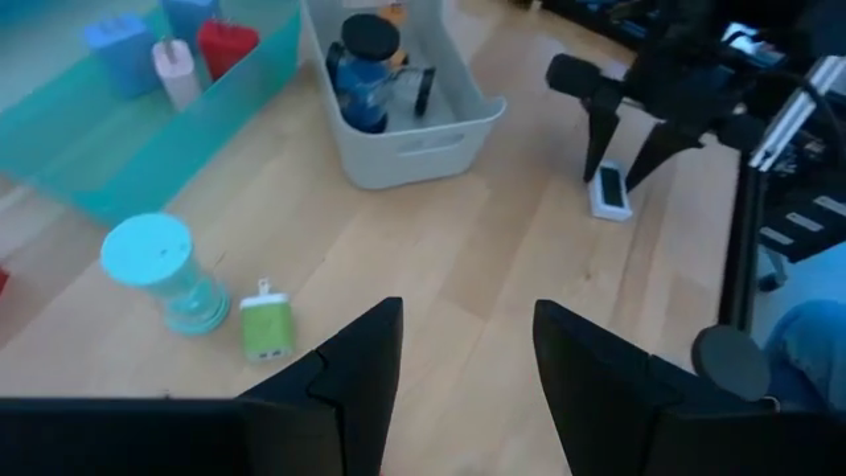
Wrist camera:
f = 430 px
> What are the components, in centimeters, of the vector that starts at the fingertips and ends at the green charger plug? Use camera axes x forward, y left, z up.
17.5, 11.8, -3.6
> pos of the teal-capped hourglass relative to cam, x forward, y left, z up, in centimeters
22.6, 13.8, -1.5
